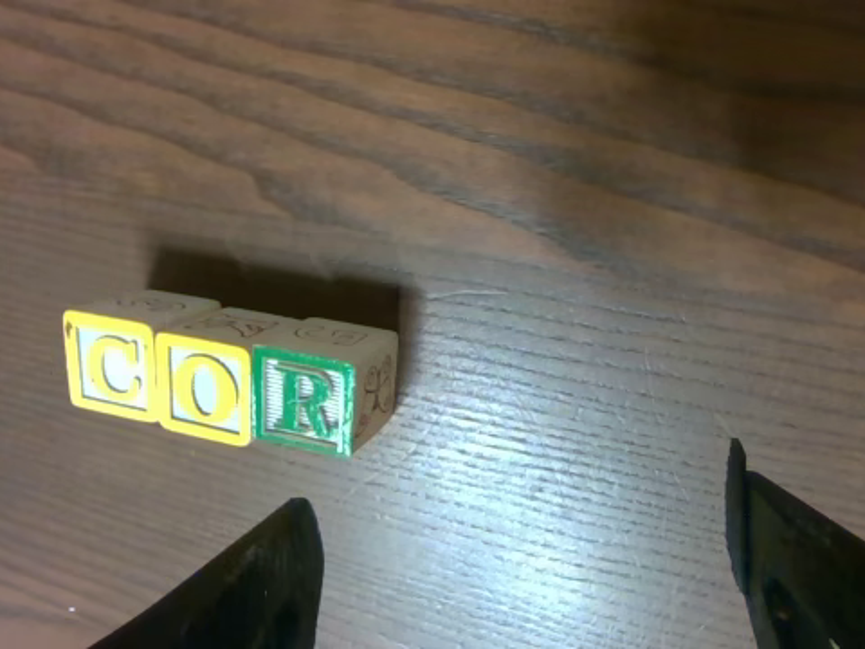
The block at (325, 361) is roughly 0.04 meters across.
